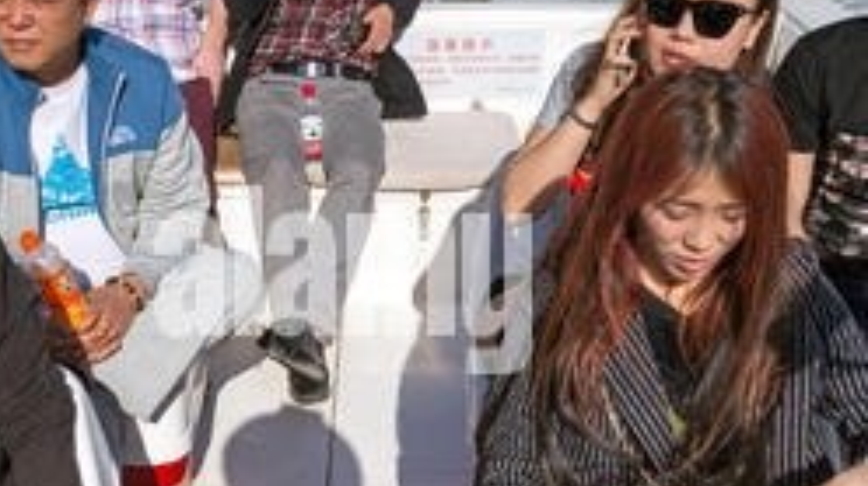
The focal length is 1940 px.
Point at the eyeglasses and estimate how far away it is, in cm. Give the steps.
Location: (701, 12)
Edge pixels: (645, 1), (754, 12)
Apparent size = √((754 - 645)² + (12 - 1)²) = 110 px
True size ≈ 14.8 cm
Distance = focal length × true size / apparent size = 1940 × 14.8 / 110 = 261.0 cm
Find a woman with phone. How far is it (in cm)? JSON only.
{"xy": [568, 134], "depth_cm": 269.4}
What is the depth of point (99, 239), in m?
2.852
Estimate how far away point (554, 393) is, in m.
2.238
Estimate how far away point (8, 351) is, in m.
2.223
